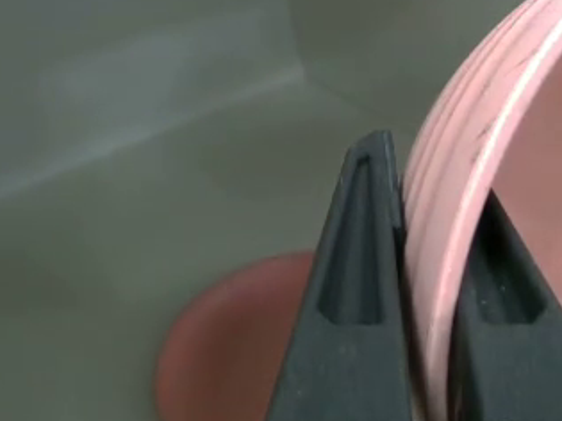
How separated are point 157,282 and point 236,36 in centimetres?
32.8

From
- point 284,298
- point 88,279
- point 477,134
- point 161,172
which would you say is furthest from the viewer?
point 161,172

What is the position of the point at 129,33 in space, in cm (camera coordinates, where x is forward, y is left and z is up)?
(60.6, 15.1, 18.0)

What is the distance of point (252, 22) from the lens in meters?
0.672

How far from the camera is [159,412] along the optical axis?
14.36 inches

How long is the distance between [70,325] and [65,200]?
0.603 feet

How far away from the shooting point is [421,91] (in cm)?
52.7

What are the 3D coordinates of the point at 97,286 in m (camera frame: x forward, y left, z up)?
(0.496, 0.146, -0.061)

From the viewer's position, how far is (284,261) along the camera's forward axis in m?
0.437

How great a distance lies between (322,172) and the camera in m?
0.573

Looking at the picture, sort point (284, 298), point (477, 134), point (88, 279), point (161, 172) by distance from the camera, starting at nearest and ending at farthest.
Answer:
point (477, 134)
point (284, 298)
point (88, 279)
point (161, 172)

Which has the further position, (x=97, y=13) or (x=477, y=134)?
(x=97, y=13)

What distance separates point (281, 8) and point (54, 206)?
13.00 inches

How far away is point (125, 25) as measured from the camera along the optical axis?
598 millimetres

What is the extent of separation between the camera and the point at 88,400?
39.4 cm

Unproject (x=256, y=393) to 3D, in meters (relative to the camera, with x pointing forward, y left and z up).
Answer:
(0.355, 0.014, -0.109)

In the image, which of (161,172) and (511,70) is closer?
(511,70)

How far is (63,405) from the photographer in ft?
1.293

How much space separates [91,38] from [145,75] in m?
0.071

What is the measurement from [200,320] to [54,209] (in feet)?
0.838

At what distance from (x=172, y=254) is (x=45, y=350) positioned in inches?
4.87

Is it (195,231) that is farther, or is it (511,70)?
(195,231)

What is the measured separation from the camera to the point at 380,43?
1.816ft
